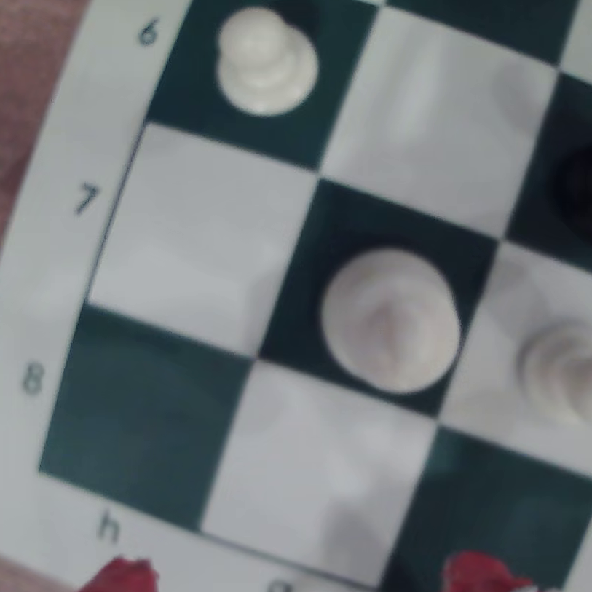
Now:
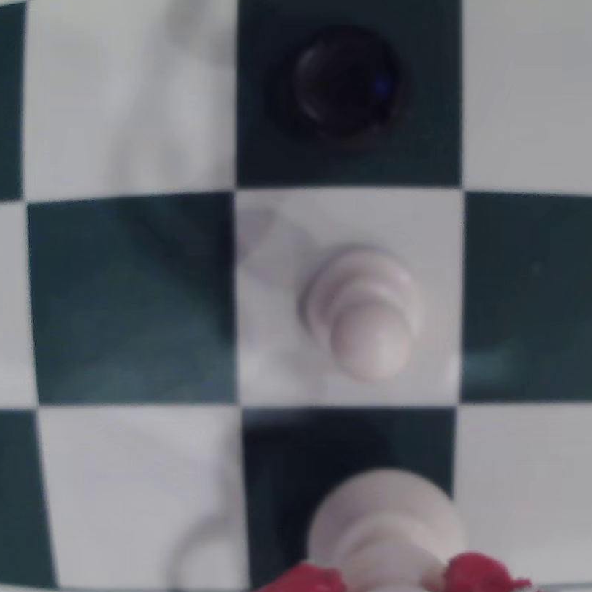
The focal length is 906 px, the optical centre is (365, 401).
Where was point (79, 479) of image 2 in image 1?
[264, 436]
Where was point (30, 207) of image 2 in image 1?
[322, 182]
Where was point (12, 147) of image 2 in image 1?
[325, 123]
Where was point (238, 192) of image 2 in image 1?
[503, 243]
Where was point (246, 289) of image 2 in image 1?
[482, 325]
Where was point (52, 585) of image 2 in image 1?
[193, 527]
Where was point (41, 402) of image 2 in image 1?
[261, 355]
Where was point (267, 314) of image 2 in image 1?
[490, 352]
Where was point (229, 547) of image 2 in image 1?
[378, 546]
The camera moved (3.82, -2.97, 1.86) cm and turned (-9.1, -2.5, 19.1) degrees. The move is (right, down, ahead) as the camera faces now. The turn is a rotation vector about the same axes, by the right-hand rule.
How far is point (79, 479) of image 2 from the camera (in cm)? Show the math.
In image 1: (264, 436)
Lens distortion: too large to triangulate
Depth by eye ≈ 15.6 cm
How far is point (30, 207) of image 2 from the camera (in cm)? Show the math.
In image 1: (322, 182)
Lens distortion: too large to triangulate
Depth by eye ≈ 14.0 cm
